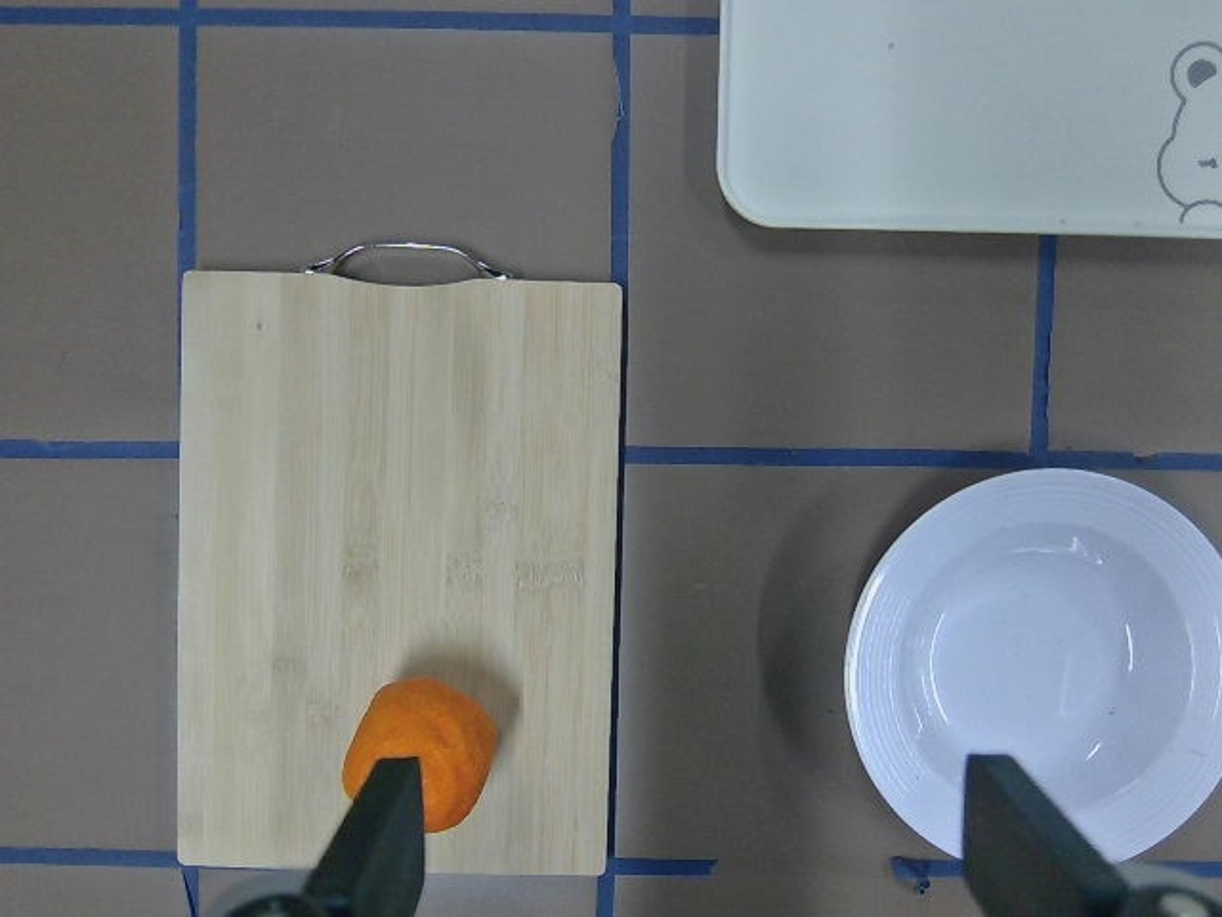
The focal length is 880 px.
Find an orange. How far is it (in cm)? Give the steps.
Position in the image: (417, 717)
Edges: (359, 722), (485, 779)
Size in the image = √((485 - 359)² + (779 - 722)²) = 138 px
Actual size ≈ 7.1 cm
Distance from the camera = focal length · actual size / size in the image = 880 · 7.1 / 138 = 45.3 cm
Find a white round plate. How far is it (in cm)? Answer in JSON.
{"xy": [1037, 625], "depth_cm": 50.4}
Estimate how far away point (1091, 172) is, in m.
0.49
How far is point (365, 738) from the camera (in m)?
0.45
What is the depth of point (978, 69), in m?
0.49
